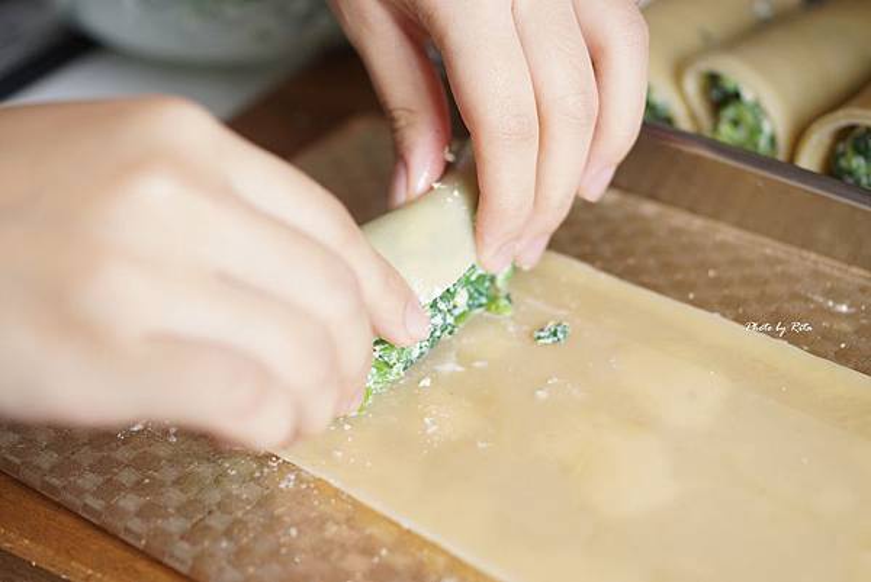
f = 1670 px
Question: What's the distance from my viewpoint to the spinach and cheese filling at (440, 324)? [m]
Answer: 0.394 m

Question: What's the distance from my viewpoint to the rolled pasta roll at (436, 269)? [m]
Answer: 0.383 m

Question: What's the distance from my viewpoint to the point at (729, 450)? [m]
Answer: 0.364 m

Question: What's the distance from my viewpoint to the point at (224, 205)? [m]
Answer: 0.299 m

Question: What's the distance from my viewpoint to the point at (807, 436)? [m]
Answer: 0.368 m

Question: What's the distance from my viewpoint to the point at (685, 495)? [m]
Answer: 0.354 m

